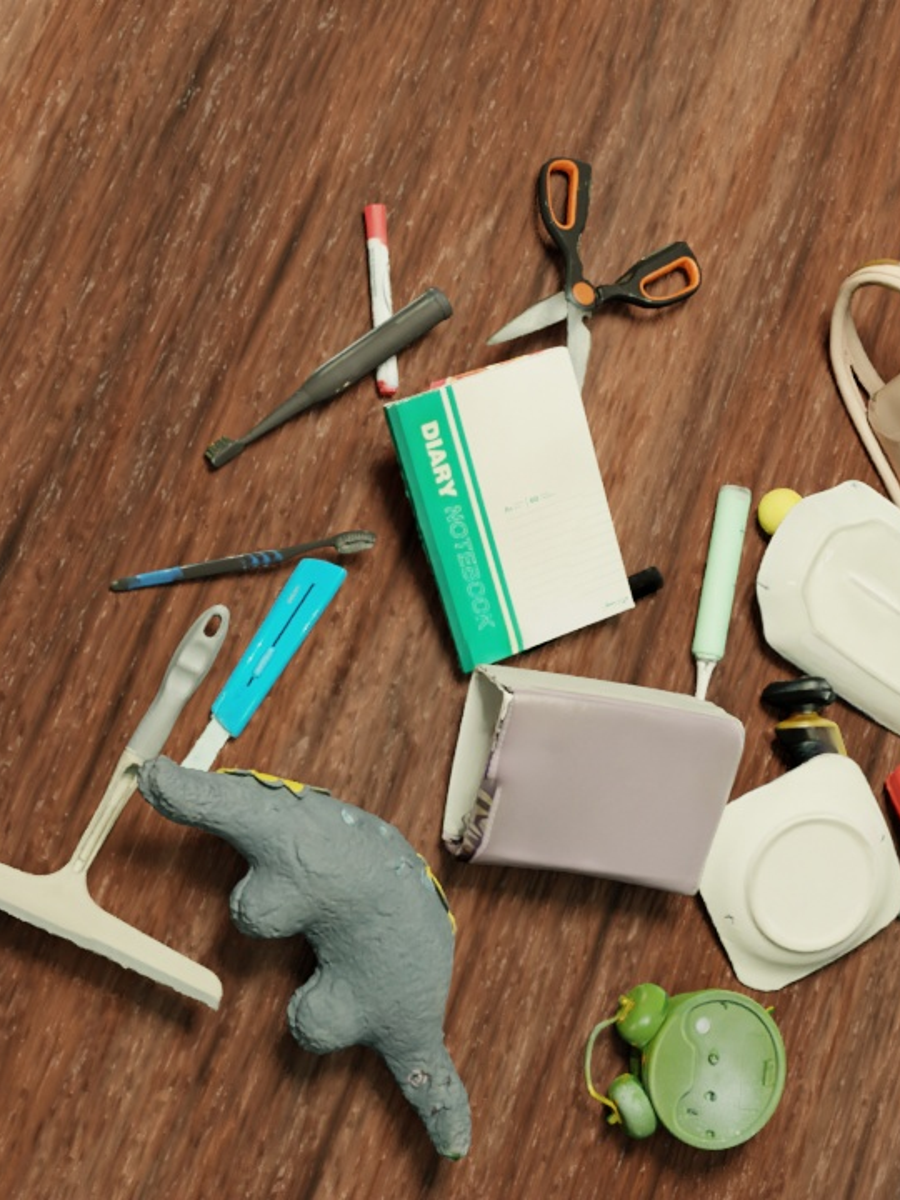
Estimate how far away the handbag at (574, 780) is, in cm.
113.7
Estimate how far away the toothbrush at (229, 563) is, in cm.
108.7
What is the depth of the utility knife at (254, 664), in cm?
108.8
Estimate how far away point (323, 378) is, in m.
1.108
